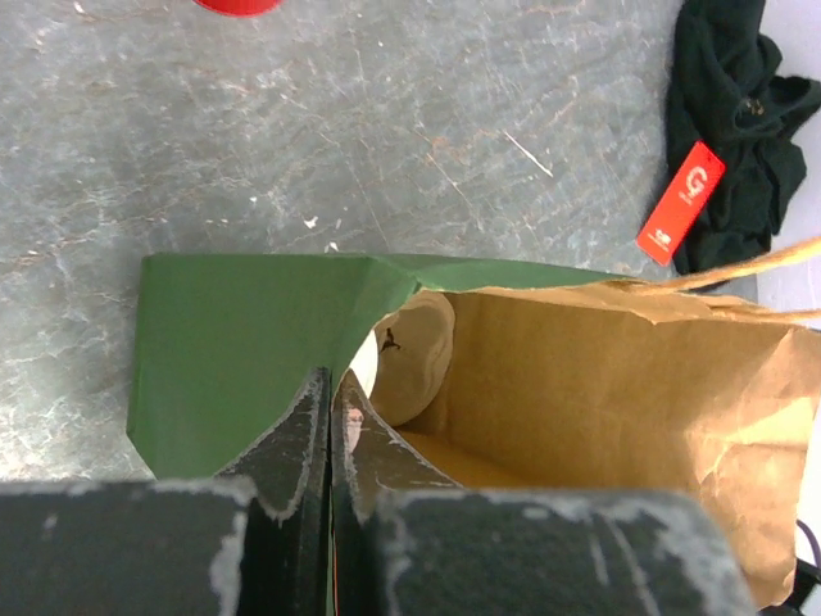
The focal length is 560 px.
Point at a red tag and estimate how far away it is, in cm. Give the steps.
Location: (702, 170)
Edge pixels: (650, 256), (712, 152)
Apparent size = sqrt((712 - 650)**2 + (256 - 152)**2) = 121 px
Actual size ~ 12.6 cm
Depth = focal length * actual size / apparent size = 560 * 12.6 / 121 = 58.3 cm
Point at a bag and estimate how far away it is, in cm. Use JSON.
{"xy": [622, 384], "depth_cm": 24.5}
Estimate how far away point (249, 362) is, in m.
0.193
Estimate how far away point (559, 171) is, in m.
0.526
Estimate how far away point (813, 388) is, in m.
0.205
